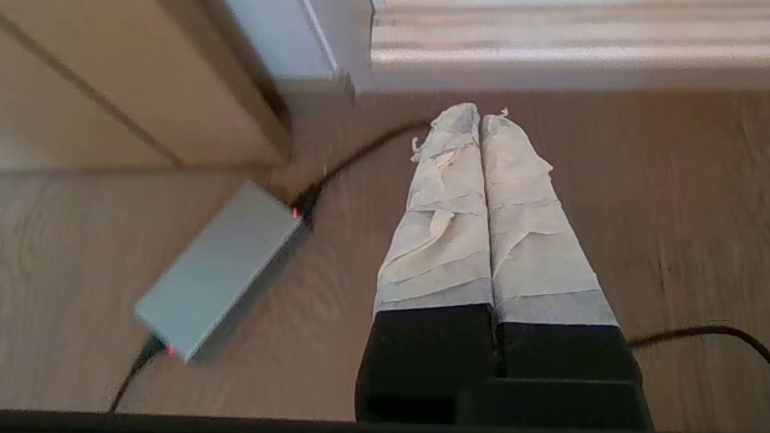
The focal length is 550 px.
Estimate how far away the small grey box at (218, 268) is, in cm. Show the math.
Actual size ~ 21.0 cm
Edge pixels: (158, 337), (278, 201)
Size in the image = sqrt((278 - 158)**2 + (337 - 201)**2) = 181 px
Distance = focal length * actual size / size in the image = 550 * 21.0 / 181 = 63.8 cm
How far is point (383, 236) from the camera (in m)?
0.734
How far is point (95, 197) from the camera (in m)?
0.799
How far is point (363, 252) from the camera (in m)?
0.729
